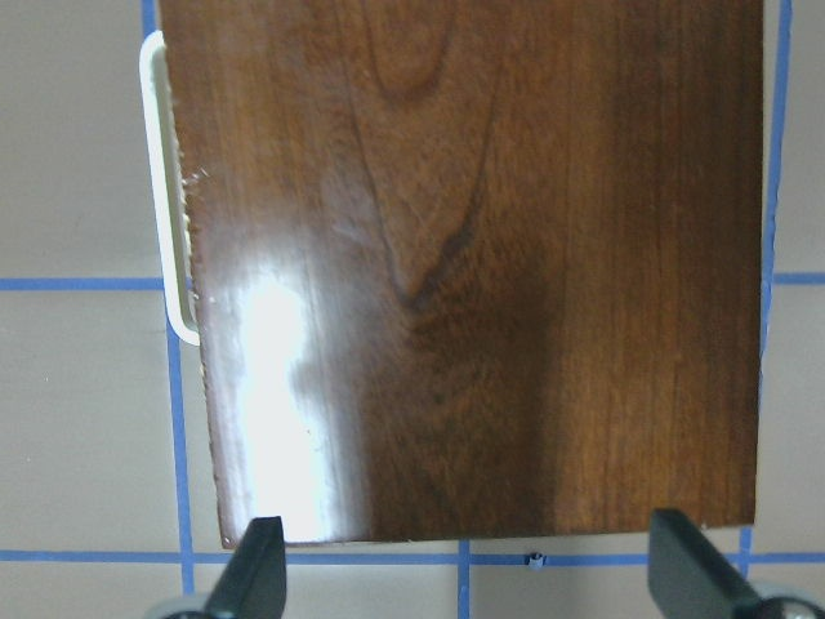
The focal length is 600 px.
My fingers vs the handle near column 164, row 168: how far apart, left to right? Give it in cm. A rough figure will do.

left: 16 cm

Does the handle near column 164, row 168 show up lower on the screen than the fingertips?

no

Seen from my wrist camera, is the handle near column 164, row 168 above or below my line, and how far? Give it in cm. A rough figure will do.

up: 12 cm

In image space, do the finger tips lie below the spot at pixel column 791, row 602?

no

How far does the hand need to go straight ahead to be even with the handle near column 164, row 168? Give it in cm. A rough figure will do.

20 cm

